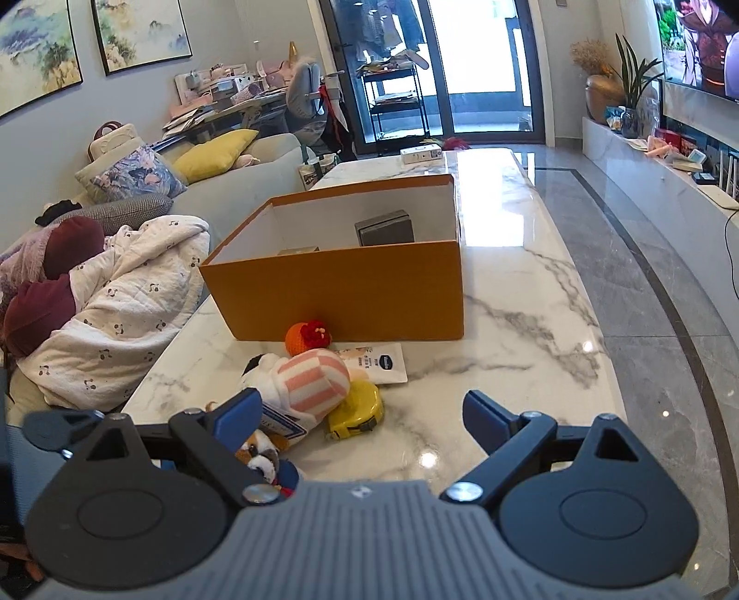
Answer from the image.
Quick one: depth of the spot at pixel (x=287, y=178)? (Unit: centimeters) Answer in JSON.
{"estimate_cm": 150.0}
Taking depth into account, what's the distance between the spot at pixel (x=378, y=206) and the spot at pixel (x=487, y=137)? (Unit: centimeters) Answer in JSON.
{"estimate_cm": 263.9}
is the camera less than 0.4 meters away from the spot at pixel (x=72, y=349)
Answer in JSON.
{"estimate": false}
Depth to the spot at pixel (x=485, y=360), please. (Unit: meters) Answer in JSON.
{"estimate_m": 0.330}
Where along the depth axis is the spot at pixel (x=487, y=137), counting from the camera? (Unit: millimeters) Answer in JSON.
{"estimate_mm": 2535}
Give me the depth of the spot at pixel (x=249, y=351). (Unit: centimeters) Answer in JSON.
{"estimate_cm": 41.7}
